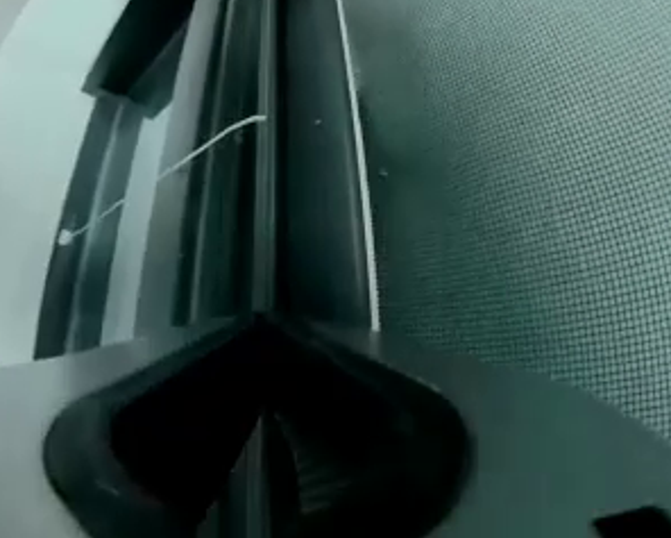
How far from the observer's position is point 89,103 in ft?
2.140

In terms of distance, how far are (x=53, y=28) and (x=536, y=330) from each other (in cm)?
109.7

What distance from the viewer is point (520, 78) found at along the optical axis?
14.2 centimetres

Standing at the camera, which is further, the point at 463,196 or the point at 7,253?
the point at 7,253

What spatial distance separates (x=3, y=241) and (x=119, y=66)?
0.473 m

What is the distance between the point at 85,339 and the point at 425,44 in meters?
0.803

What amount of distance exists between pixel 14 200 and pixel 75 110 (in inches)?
10.91

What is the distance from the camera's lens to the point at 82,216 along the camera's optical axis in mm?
654

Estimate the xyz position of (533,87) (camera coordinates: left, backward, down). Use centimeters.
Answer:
(-9.7, -13.8, -7.6)

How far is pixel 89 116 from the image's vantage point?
65.3 cm

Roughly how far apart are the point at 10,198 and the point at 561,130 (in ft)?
2.955

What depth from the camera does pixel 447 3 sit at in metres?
0.161

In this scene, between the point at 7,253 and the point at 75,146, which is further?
the point at 75,146

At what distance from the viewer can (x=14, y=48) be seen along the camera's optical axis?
0.482 m

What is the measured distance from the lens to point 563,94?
0.131 meters

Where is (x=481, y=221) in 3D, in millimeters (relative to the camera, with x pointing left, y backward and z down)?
(-66, -155, -19)

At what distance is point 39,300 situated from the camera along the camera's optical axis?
0.602 metres

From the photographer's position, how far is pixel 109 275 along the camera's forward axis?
2.210ft

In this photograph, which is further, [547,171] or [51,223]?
[51,223]

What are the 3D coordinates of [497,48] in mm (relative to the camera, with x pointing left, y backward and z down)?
(-89, -147, -104)

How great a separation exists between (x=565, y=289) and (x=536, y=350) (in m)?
0.029
